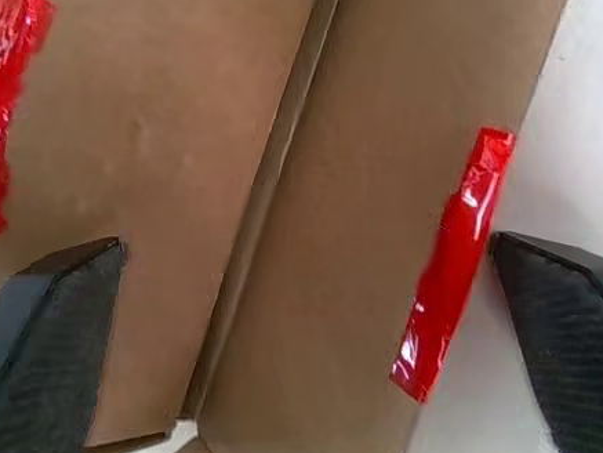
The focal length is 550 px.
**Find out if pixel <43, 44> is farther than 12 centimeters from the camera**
No.

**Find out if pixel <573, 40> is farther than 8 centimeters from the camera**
Yes.

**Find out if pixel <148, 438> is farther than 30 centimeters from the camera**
No.

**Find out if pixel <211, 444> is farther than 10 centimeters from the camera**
Yes.

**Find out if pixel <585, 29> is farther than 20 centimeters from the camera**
No.

